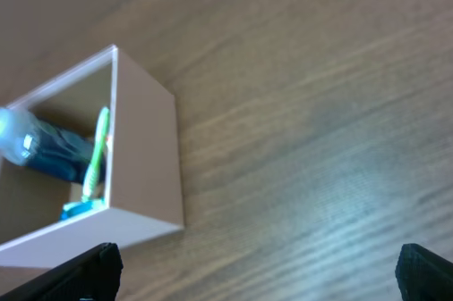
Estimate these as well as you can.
In the photo, the bottle is found to the left of the gripper.
The distance between the lens and the bottle is 31.7 centimeters.
